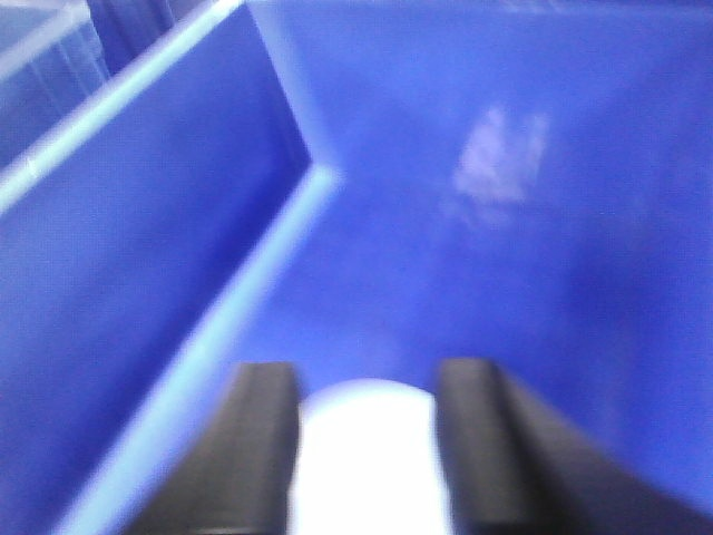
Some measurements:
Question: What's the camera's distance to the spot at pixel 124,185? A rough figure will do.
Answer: 36 centimetres

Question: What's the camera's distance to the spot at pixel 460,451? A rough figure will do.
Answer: 9 centimetres

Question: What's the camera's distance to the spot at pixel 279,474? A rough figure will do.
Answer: 8 centimetres

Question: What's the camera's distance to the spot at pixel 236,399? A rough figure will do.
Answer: 10 centimetres

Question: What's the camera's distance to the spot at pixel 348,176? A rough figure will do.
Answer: 53 centimetres

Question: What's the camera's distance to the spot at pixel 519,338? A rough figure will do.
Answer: 39 centimetres

